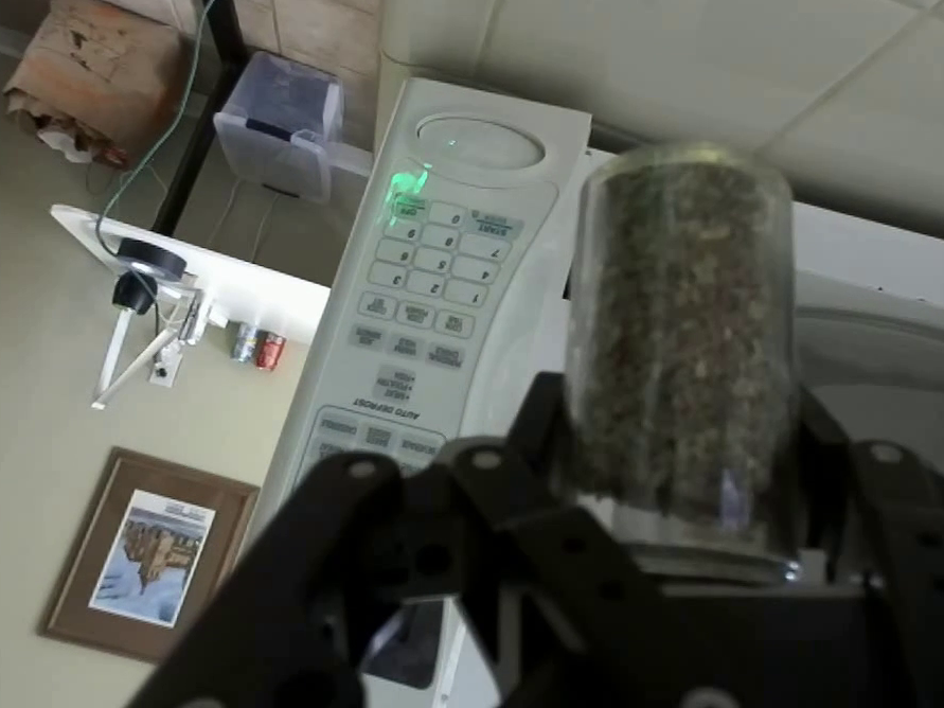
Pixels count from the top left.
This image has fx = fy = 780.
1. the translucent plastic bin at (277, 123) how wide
around 33 cm
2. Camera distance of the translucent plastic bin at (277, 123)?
around 236 cm
